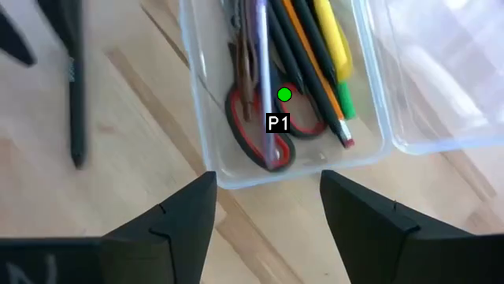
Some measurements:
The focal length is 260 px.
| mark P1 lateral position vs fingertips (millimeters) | right by 16 |
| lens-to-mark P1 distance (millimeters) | 198 |
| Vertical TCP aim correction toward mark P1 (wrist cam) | up |
